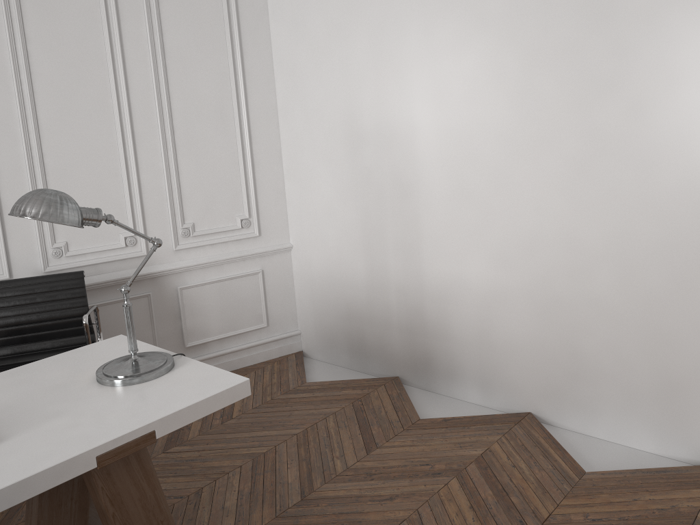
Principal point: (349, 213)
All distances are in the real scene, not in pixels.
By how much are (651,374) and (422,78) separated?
1.87m

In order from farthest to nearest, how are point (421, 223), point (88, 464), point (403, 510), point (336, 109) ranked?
1. point (336, 109)
2. point (421, 223)
3. point (403, 510)
4. point (88, 464)

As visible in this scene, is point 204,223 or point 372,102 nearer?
point 372,102

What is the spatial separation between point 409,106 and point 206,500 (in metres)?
2.25

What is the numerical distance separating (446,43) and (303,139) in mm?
1250

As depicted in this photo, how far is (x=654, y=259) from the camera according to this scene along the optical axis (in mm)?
2676

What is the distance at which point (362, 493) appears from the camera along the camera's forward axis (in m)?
2.61

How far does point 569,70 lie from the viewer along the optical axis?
110 inches

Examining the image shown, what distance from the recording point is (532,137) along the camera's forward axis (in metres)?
2.97

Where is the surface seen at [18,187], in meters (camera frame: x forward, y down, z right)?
(3.39, -0.14, -1.86)

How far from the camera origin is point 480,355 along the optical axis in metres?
3.37

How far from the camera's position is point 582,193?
285 centimetres

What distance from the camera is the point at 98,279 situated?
363 cm

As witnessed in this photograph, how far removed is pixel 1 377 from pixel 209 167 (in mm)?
1977

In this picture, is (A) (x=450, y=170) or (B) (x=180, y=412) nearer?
(B) (x=180, y=412)

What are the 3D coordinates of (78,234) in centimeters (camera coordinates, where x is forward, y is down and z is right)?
(357, 12, -160)

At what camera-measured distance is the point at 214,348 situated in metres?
4.07

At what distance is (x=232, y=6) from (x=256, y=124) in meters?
0.78

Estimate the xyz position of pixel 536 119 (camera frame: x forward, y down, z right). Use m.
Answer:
(2.94, -0.46, 0.91)

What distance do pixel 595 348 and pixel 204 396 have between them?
1.92 meters

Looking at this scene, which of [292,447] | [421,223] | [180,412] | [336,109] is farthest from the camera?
[336,109]

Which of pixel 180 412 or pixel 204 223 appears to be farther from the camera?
pixel 204 223

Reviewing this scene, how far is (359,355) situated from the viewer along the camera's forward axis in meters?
4.02
